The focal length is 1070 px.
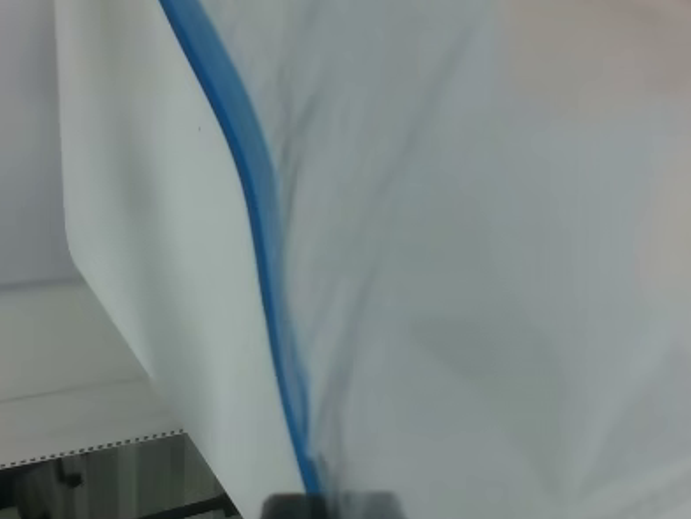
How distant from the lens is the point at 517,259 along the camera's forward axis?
302 millimetres

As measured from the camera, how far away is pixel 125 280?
0.64 m

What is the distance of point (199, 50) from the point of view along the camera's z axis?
48.5 centimetres

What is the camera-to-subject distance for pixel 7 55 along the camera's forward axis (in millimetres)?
812

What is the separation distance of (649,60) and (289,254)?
21.0 cm

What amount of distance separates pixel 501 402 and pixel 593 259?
0.208ft

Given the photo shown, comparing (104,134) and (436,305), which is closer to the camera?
(436,305)

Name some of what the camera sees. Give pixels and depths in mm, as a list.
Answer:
- strip [243, 168]: 459 mm

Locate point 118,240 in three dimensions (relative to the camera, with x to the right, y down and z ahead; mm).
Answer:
(-137, -12, 645)

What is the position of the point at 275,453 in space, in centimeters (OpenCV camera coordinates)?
(-3.1, 8.5, 46.5)

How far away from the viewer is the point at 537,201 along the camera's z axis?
0.948 ft

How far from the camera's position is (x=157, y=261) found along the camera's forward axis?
0.58m

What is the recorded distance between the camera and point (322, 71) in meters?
0.39

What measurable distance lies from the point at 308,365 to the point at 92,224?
31.6cm

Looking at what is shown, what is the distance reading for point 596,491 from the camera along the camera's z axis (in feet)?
0.93

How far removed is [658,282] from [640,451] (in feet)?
0.15
